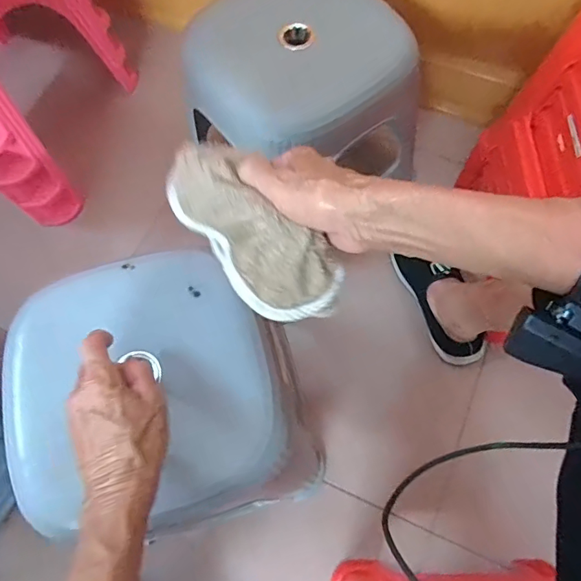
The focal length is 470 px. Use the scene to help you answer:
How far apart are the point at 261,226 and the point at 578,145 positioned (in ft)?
1.255

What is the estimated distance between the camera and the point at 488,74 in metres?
0.769

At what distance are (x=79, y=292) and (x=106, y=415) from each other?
183mm

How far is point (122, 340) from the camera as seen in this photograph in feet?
1.507

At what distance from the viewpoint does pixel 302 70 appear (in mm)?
584

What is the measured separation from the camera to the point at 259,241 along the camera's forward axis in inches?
13.45

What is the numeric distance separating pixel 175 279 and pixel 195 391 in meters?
0.117

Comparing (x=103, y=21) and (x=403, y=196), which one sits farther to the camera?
(x=103, y=21)

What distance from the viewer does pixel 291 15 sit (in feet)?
1.942

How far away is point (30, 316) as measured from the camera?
1.532 ft

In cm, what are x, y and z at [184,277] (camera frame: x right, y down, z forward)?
(-10.7, -1.3, 47.4)

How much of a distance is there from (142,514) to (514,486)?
52.7cm

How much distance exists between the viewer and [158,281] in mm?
478

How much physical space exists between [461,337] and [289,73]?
0.419 metres

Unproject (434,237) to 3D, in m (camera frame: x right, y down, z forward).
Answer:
(0.088, -0.033, 0.289)

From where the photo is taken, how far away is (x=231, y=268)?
0.353 m

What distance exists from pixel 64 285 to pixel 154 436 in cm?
21.7

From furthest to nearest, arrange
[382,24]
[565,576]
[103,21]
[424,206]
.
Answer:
[103,21], [382,24], [565,576], [424,206]

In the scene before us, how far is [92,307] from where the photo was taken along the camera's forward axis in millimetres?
474

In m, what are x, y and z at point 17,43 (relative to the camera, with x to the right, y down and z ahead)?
(-0.603, -0.546, 1.040)

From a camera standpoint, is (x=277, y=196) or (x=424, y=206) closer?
(x=424, y=206)

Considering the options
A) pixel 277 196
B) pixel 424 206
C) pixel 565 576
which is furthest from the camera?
pixel 565 576

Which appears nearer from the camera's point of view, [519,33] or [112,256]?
[519,33]
